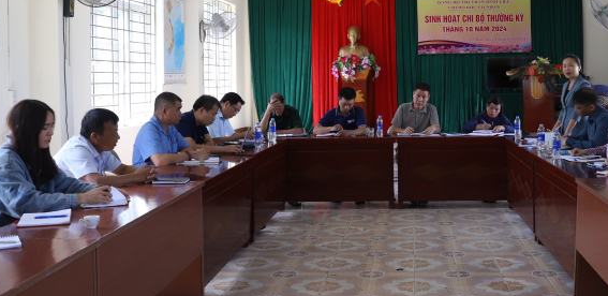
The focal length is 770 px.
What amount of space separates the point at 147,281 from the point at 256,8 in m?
8.97

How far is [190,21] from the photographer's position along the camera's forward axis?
357 inches

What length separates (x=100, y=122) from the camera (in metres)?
4.04

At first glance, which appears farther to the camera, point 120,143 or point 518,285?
point 120,143

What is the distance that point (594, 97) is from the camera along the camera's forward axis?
547 cm

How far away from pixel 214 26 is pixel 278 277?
525 cm

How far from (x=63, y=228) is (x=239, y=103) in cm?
417

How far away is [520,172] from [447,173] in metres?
0.99

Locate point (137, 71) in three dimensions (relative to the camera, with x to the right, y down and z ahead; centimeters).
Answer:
(-166, -77, 805)

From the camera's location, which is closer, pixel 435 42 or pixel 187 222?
pixel 187 222

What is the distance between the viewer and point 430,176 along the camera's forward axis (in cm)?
682

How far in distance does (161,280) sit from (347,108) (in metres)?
4.30

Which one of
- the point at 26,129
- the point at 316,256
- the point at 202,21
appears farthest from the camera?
the point at 202,21

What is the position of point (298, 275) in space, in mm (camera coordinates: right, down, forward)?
(-31, 771, 4648)

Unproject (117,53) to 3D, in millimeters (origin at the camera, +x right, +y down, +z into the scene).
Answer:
(-1745, -890, 7566)

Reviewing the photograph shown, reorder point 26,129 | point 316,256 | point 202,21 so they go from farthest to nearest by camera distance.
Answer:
point 202,21 > point 316,256 > point 26,129

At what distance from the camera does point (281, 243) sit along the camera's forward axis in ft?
18.3

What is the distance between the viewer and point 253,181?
5514 mm

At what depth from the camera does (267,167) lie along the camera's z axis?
6022 mm

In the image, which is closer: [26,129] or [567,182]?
[26,129]

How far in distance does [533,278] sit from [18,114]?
2869 millimetres

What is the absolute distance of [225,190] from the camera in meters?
4.66

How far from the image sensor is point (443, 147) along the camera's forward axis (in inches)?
266
